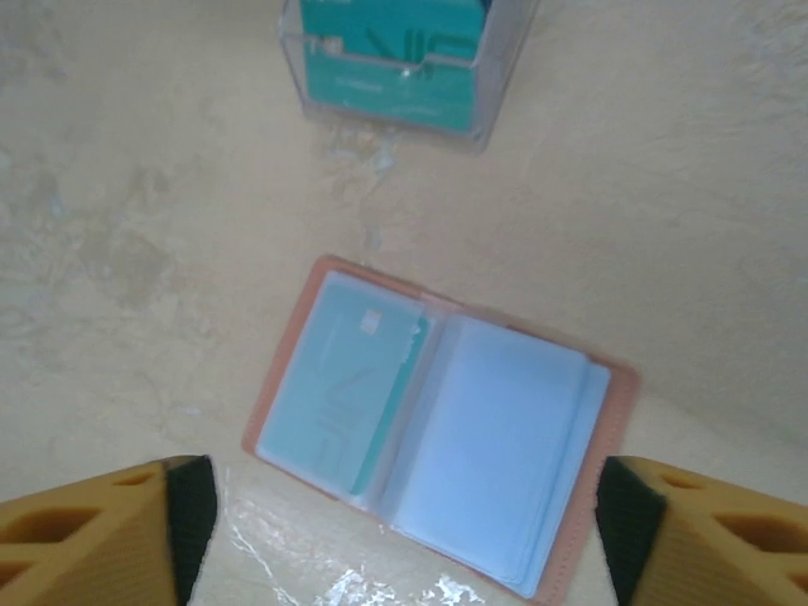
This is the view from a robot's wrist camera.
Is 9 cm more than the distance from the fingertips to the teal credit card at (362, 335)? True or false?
false

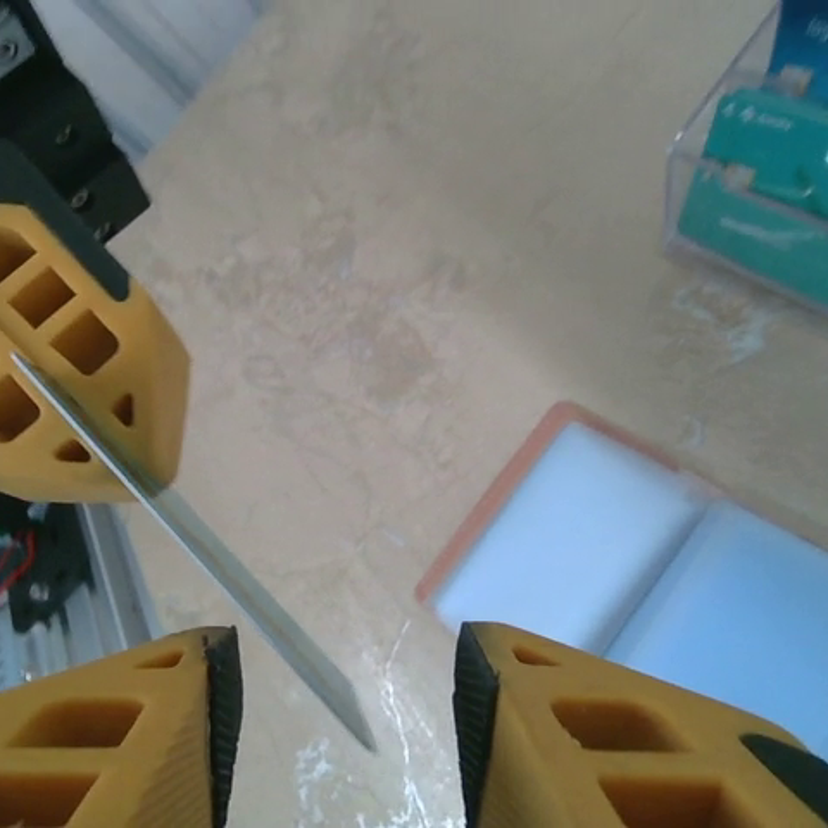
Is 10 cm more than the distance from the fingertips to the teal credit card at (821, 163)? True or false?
false

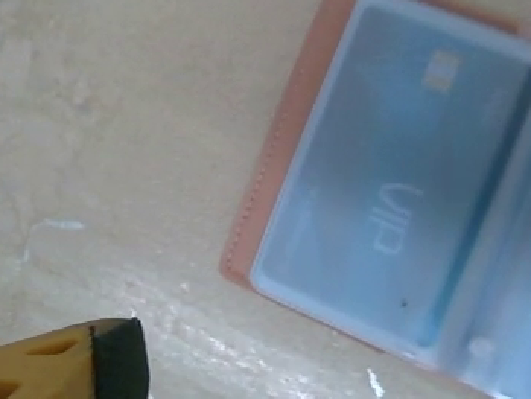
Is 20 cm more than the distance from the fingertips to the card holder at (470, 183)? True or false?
true

